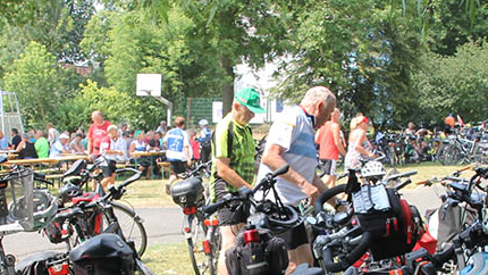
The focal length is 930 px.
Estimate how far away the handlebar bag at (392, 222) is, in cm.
371.9
